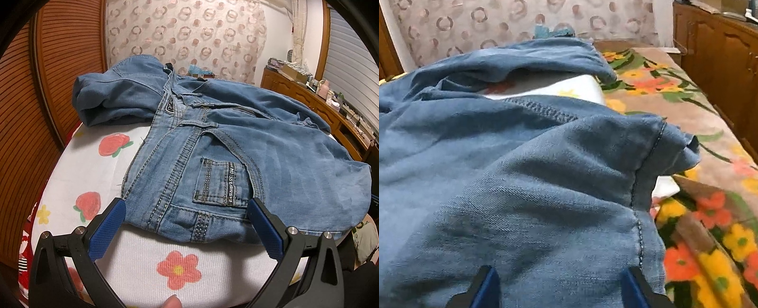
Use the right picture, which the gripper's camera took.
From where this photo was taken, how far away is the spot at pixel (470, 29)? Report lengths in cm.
Somewhere near 196.2 cm.
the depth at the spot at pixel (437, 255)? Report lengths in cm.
9.5 cm.
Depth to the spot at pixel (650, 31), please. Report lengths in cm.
It's 196.4 cm away.
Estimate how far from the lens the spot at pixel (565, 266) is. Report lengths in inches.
It's about 4.1 in away.
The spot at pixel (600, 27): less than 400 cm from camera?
Yes.
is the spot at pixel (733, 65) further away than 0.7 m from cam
Yes.
